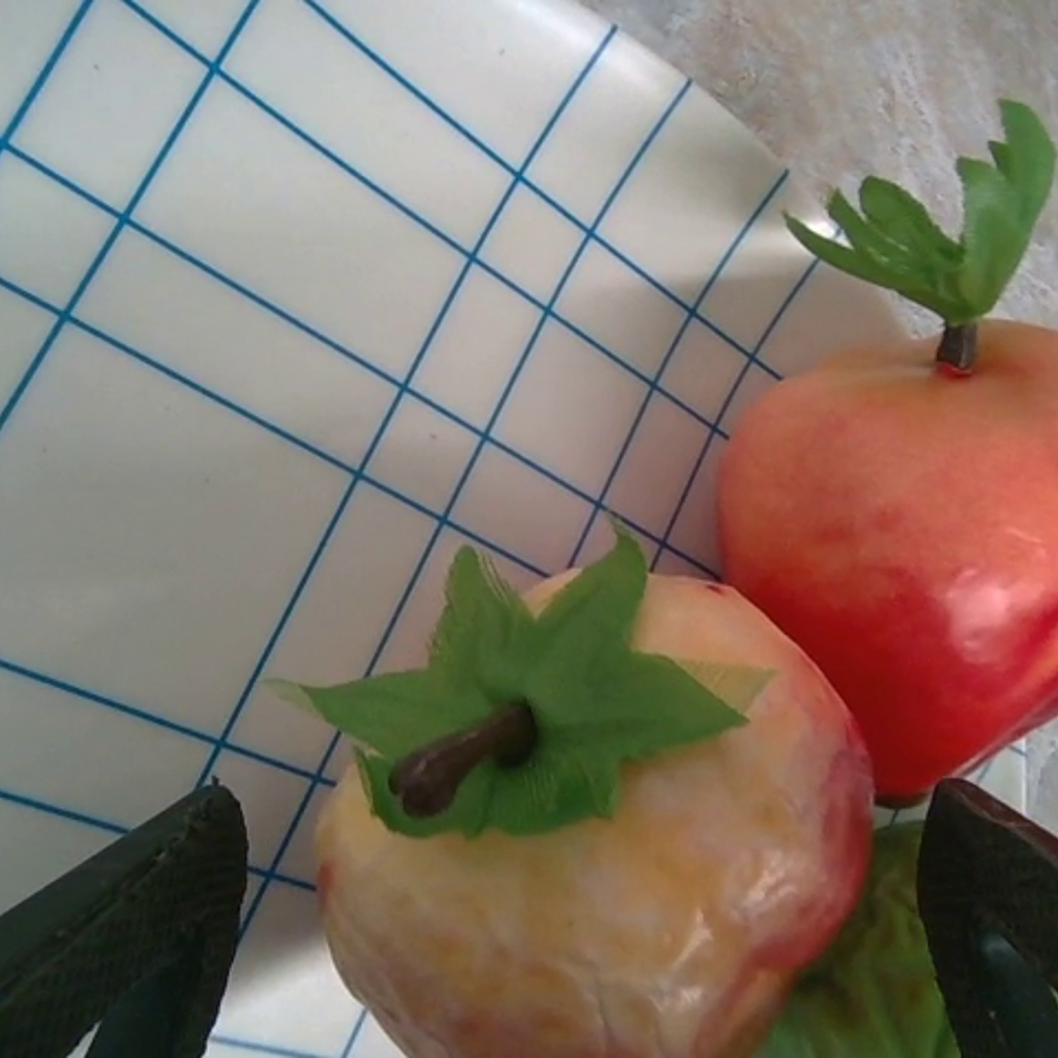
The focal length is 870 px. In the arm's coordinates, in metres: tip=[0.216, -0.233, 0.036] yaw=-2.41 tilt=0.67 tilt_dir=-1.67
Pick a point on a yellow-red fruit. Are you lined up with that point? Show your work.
Yellow-red fruit: pixel (596, 904)
Going straight down, the gripper lands at: (582, 830)
Offset right in the image ≈ -0.011 m
Offset up in the image ≈ 0.003 m
Image right, in the arm's axes = (cos(yaw), sin(yaw)) = (cos(-2.41), sin(-2.41)) = (-0.744, -0.668)
Image up, in the arm's axes = (-sin(yaw), cos(yaw)) = (0.668, -0.744)
Move = offset right × image right + offset up × image up = -0.011 × (-0.744, -0.668) + 0.003 × (0.668, -0.744) = (0.010, 0.005) m
Target = tip + move = (0.216, -0.233) + (0.010, 0.005) = (0.226, -0.228) m
Length of the move = √(0.010² + 0.005²) = 0.011 m
Lined up (within 0.02 m)? 0.011 < 0.02, so yes
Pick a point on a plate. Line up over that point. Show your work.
Plate: pixel (133, 441)
Going straight down, the gripper lands at: (582, 830)
Offset right in the image ≈ -0.042 m
Offset up in the image ≈ 0.043 m
Image right, in the arm's axes = (cos(yaw), sin(yaw)) = (cos(-2.41), sin(-2.41)) = (-0.744, -0.668)
Image up, in the arm's axes = (-sin(yaw), cos(yaw)) = (0.668, -0.744)
Move = offset right × image right + offset up × image up = -0.042 × (-0.744, -0.668) + 0.043 × (0.668, -0.744) = (0.060, -0.004) m
Target = tip + move = (0.216, -0.233) + (0.060, -0.004) = (0.276, -0.237) m
Length of the move = √(0.060² + (-0.004)²) = 0.060 m
Lined up before the move (within 0.02 m)? 0.060 ≥ 0.02, so no
